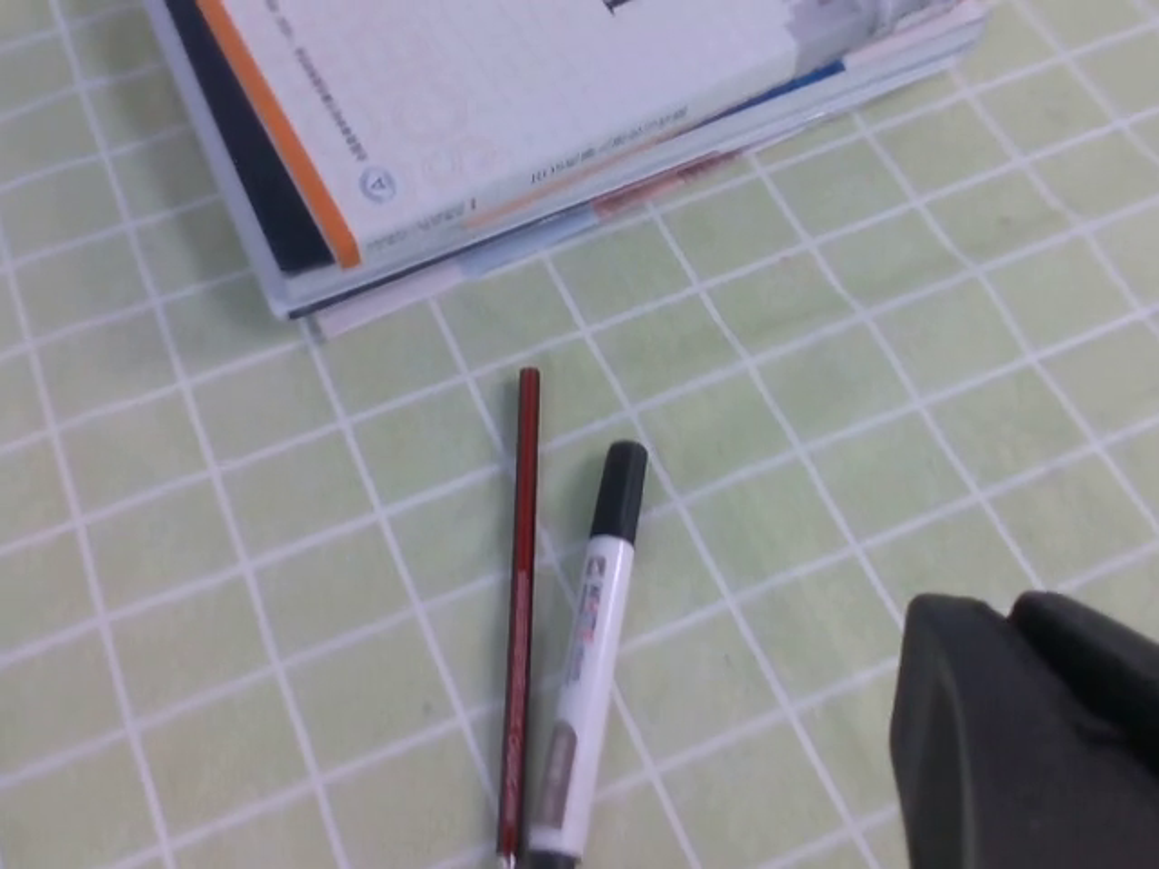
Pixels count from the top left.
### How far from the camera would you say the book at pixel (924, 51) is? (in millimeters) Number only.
427

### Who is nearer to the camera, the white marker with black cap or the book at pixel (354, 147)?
white marker with black cap

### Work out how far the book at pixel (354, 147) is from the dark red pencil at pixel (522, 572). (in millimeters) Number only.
154

